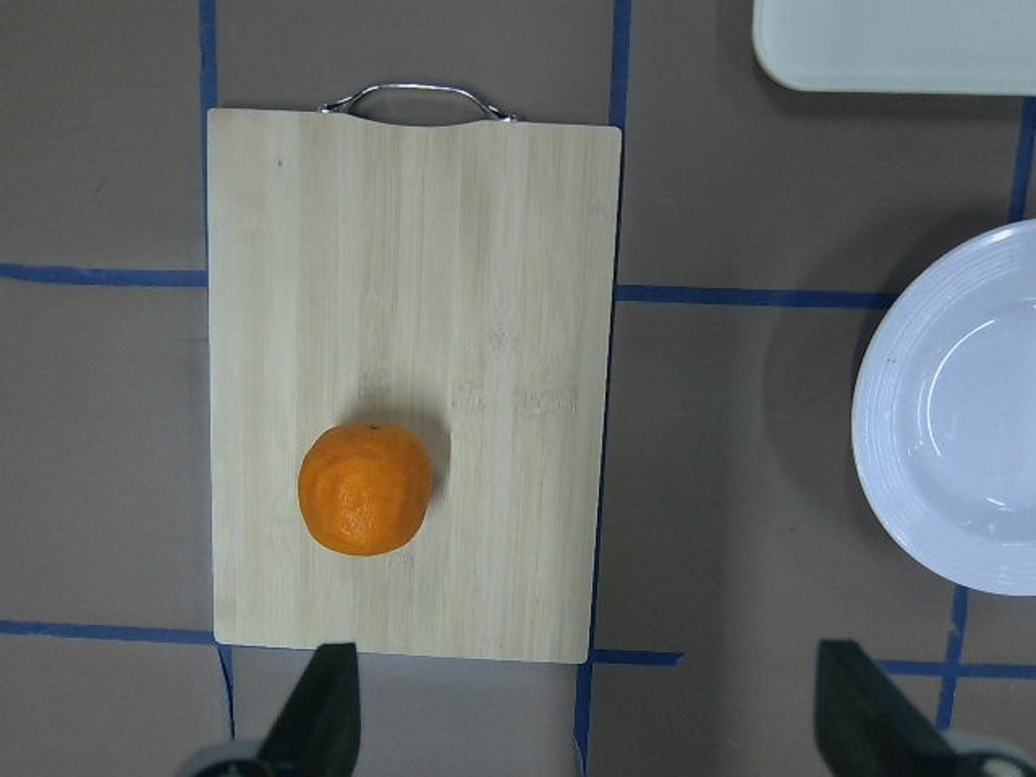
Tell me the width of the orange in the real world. It's about 2.9 inches across.
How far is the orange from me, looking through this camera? It's 15.8 inches away.
